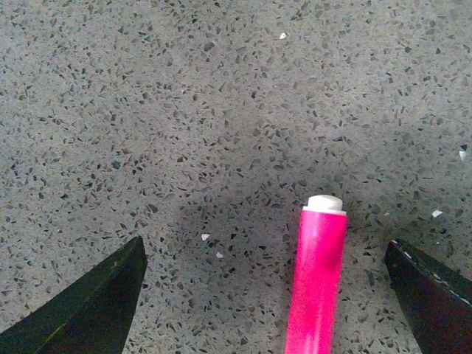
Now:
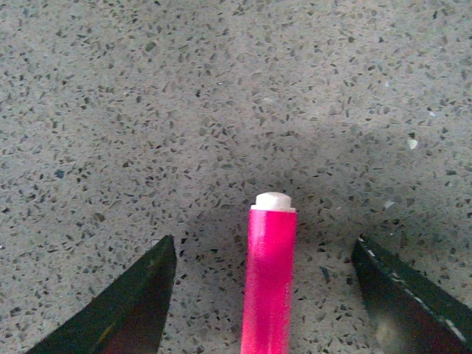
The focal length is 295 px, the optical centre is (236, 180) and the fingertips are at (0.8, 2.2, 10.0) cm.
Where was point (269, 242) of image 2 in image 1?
[321, 243]
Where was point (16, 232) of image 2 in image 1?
[73, 218]
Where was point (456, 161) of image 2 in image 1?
out of view
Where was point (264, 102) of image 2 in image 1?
[318, 106]
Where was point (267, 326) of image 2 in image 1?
[314, 324]
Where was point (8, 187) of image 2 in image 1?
[67, 175]
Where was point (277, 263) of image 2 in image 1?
[327, 264]
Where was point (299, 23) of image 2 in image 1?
[357, 31]
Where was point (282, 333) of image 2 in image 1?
[329, 332]
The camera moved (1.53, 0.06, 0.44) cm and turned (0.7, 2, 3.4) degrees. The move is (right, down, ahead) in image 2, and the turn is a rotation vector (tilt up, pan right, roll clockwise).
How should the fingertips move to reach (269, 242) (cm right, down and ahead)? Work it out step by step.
Same point in image 1: (321, 243)
Lens distortion: small
Corrected for the turn = (321, 243) rotated by (-0.7, -2, -3.4) degrees = (314, 241)
Shift in x = 314 - 269 = 45 px
Pixels from centre = 314 - 236 = 78 px
Depth = (focal length * move right - pixels from centre * move ahead) / shift = (295 * 1.53 - 78 * 0.44) / 45 = (451.35 - 34.32) / 45 = 417.03 / 45 = 9.3 cm
Right of the camera = (x - centre x) * depth / focal length = (269 - 236) * 9.3 / 295 = 1.0 cm
Down from the camera = (y - centre y) * depth / focal length = (242 - 180) * 9.3 / 295 = 2.0 cm
Offset = (right, down, depth) - fingertips = (1.0, 2.0, 9.3) - (0.8, 2.2, 10.0) = (0.2, -0.2, -0.7) cm
Between the fingers? yes
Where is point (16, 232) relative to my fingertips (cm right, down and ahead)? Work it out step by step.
Same point in image 1: (73, 218)
Lens distortion: small
Corrected for the turn = (73, 218) rotated by (-0.7, -2, -3.4) degrees = (62, 233)
Shift in x = 62 - 16 = 46 px
Pixels from centre = 62 - 236 = -174 px
Depth = (focal length * move right - pixels from centre * move ahead) / shift = (295 * 1.53 - (-174) * 0.44) / 46 = (451.35 - (-76.56)) / 46 = 527.91 / 46 = 11.5 cm
Right of the camera = (x - centre x) * depth / focal length = (16 - 236) * 11.5 / 295 = -8.6 cm
Down from the camera = (y - centre y) * depth / focal length = (232 - 180) * 11.5 / 295 = 2.0 cm
Offset = (right, down, depth) - fingertips = (-8.6, 2.0, 11.5) - (0.8, 2.2, 10.0) = (-9.4, -0.2, 1.5) cm
Between the fingers? no
